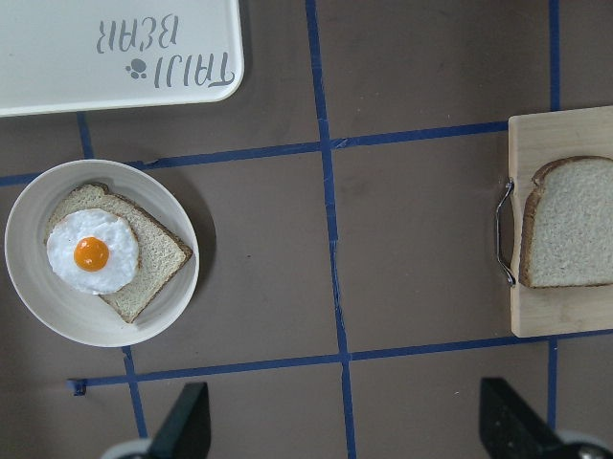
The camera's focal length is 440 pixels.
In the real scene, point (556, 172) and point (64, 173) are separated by 49.1 cm, point to point.
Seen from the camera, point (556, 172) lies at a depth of 44.0 cm.
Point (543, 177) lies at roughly 44.0 cm from the camera.
